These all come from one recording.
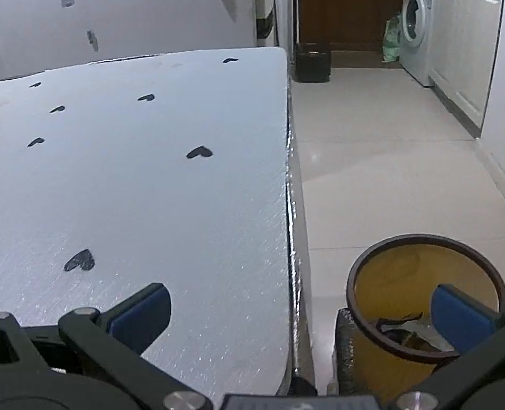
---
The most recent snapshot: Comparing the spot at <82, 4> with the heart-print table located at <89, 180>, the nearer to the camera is the heart-print table located at <89, 180>.
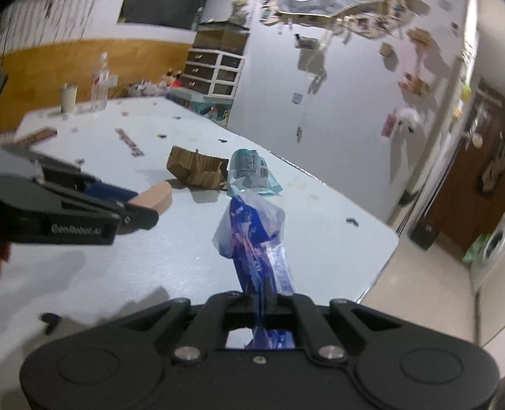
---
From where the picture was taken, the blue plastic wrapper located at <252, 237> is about 12.9 centimetres away.
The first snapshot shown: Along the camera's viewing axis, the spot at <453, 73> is 202.5 centimetres out.
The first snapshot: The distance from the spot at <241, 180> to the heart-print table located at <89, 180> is 16.0 centimetres.
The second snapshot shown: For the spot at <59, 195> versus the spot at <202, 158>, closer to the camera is the spot at <59, 195>.
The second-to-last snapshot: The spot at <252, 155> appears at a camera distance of 39.3 centimetres.
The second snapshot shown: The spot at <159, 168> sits 46.3 centimetres from the camera.
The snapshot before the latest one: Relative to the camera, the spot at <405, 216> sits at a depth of 143.3 centimetres.
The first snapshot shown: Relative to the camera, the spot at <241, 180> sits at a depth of 35.8 centimetres.
